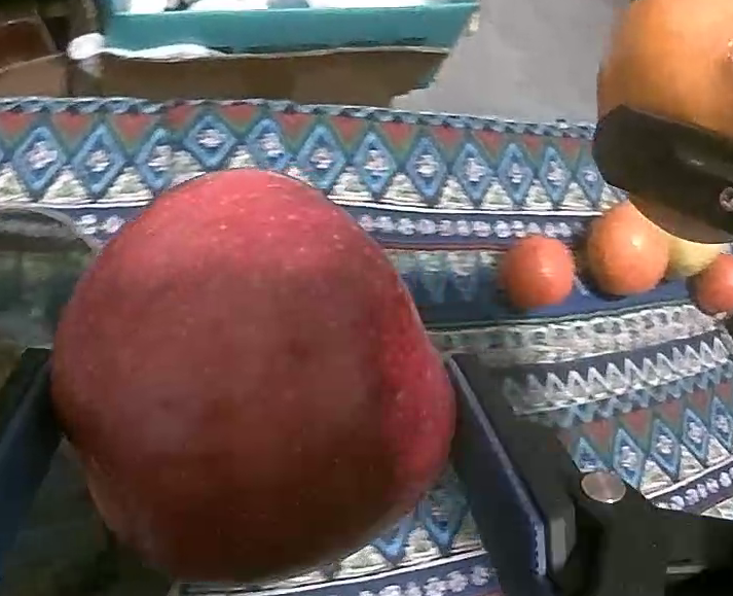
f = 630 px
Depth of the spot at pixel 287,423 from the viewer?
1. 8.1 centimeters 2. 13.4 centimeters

1. 8.1 centimeters

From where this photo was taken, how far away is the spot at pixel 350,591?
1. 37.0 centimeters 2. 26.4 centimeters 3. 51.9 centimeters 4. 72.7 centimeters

2. 26.4 centimeters

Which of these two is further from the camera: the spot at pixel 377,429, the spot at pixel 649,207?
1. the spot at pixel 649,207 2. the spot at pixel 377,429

1. the spot at pixel 649,207

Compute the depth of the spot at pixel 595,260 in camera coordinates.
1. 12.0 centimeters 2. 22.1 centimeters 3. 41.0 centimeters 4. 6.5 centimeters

3. 41.0 centimeters

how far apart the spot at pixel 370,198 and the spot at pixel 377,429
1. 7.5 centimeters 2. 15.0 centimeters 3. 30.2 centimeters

3. 30.2 centimeters

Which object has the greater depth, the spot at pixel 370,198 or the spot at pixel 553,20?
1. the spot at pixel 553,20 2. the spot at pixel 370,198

1. the spot at pixel 553,20

